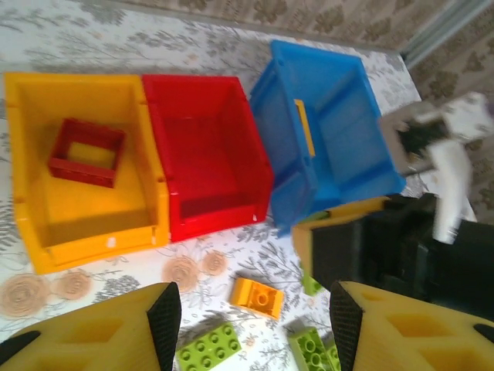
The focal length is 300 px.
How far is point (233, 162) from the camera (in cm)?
40.4
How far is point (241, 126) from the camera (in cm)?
37.2
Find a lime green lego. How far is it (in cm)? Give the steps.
Location: (306, 343)
Edges: (295, 357), (323, 347)
Size in the image = sqrt((323 - 295)^2 + (357 - 347)^2) = 30 px
Physical size ≈ 3.7 cm
Depth = focal length * physical size / size in the image = 300 * 3.7 / 30 = 37.0 cm
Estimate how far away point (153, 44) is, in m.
0.442
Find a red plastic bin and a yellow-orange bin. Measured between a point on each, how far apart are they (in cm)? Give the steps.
Red plastic bin: at (218, 173), depth ≈ 40.3 cm
Yellow-orange bin: at (74, 223), depth ≈ 31.4 cm
Gap across the image ≈ 15.4 cm
Depth gap = 40.3 - 31.4 = 8.9 cm
Straight-line distance = sqrt(gap across the image^2 + depth gap^2) = sqrt(15.4^2 + 8.9^2) = 17.8 cm
